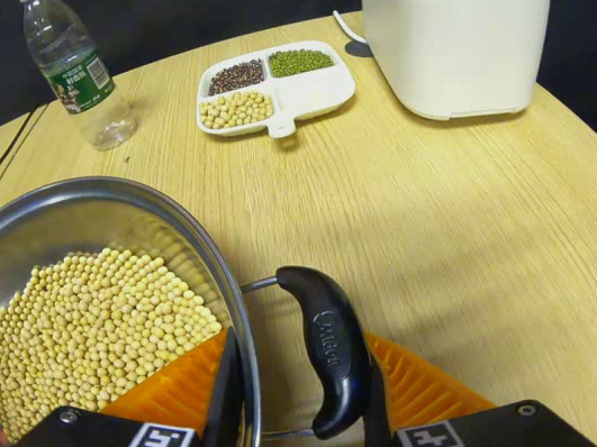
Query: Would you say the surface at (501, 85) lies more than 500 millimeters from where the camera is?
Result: No.
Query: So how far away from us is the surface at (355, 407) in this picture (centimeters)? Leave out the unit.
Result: 10.5
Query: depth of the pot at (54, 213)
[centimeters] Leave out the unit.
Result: 20.3
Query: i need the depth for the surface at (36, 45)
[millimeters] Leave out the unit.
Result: 226
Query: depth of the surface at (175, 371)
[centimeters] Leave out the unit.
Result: 11.3
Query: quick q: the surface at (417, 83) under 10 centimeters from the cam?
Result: No.
